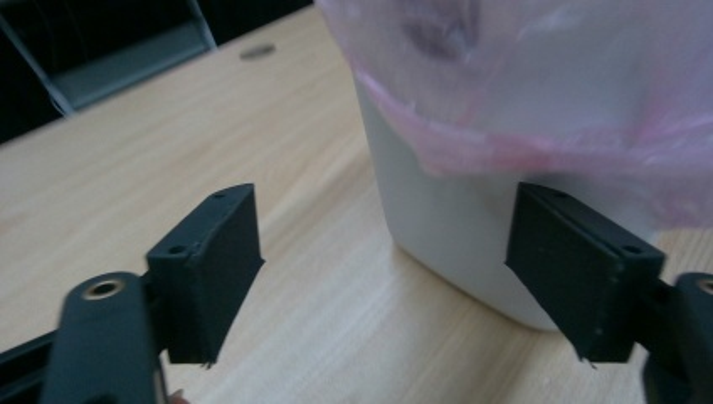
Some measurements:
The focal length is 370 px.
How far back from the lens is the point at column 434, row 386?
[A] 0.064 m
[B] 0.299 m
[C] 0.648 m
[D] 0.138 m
D
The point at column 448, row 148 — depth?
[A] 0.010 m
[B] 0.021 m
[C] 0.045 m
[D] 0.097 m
D
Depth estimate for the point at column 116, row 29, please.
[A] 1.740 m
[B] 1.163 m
A
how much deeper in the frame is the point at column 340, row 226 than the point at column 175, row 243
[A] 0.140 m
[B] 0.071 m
A
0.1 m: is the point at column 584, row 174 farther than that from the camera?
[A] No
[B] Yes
A
